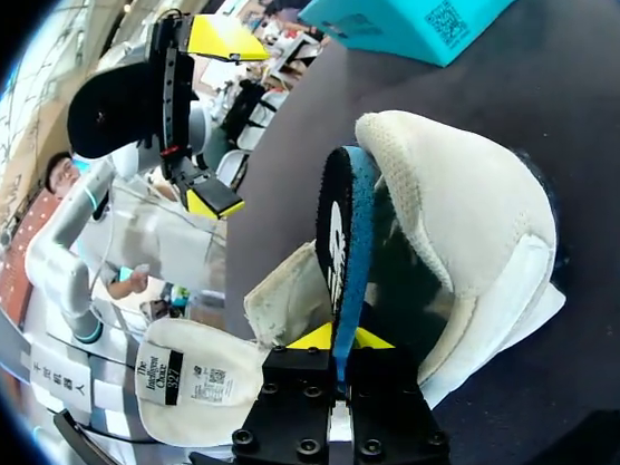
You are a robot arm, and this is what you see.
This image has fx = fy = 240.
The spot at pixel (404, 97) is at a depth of 21.8 centimeters.
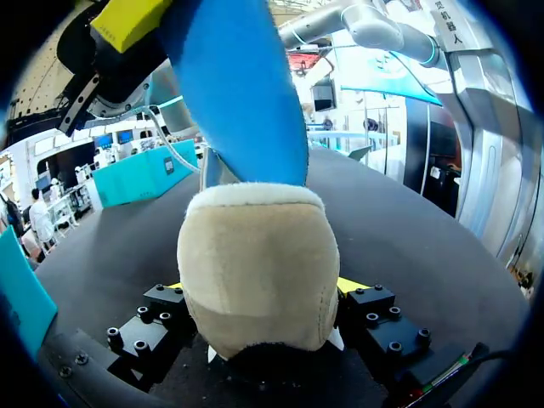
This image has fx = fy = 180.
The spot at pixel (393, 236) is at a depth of 19.6 centimeters.
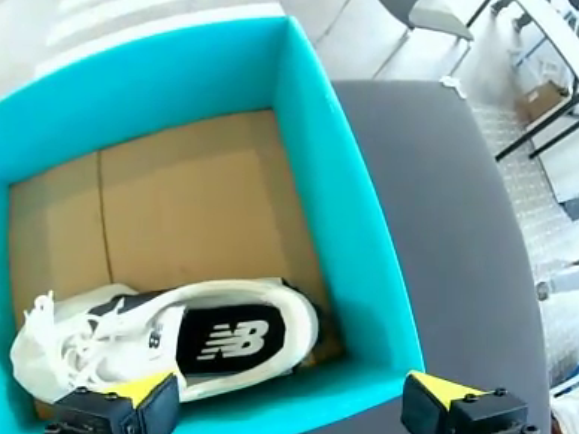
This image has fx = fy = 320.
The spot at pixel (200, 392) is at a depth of 17.7 centimeters.
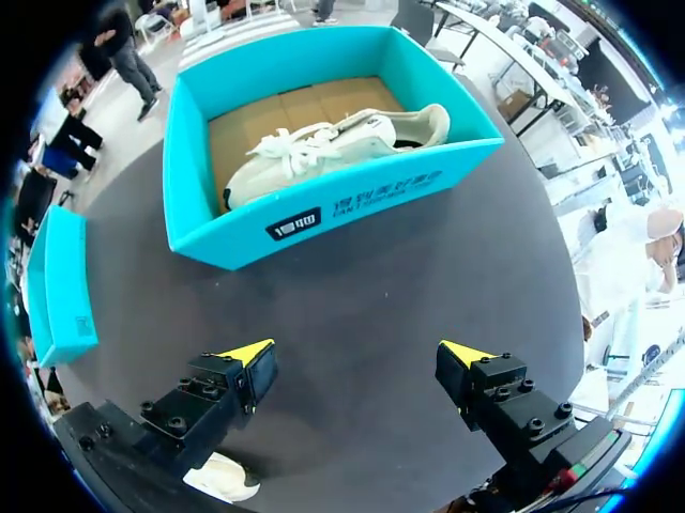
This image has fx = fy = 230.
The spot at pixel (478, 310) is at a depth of 31.6 centimeters.
